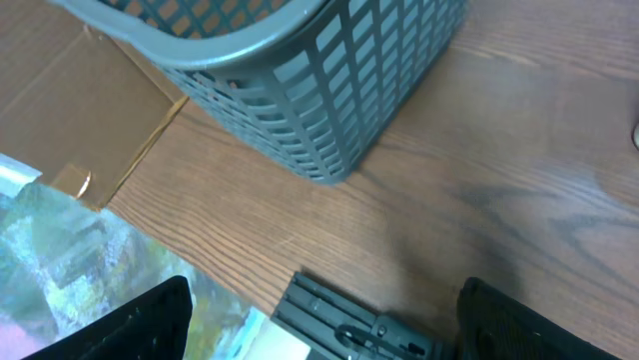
- Measure how far the surface at (102, 148) and the surface at (376, 202) are from each other. Measure in m. Answer in a sentence.
- A straight line from the surface at (102, 148) to the surface at (376, 202) would be 0.424 metres long.
- depth from camera for the surface at (423, 36)
Measure in m. Answer in a sentence.
- The surface at (423, 36) has a depth from the camera of 0.352 metres.
- Tell me if the surface at (376, 202) is beyond 0.2 metres from the camera. Return a boolean.
- True
